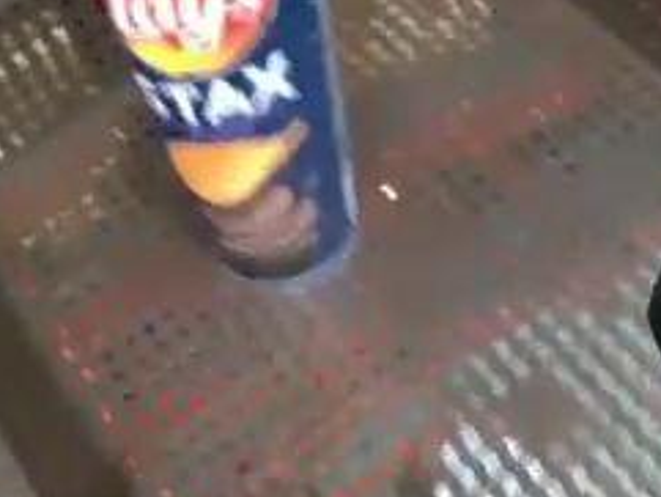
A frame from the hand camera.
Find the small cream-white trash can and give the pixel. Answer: This photo doesn't show any small cream-white trash can.
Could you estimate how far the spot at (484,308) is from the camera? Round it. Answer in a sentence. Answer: Seen from the camera, the spot at (484,308) lies at a depth of 39 centimeters.
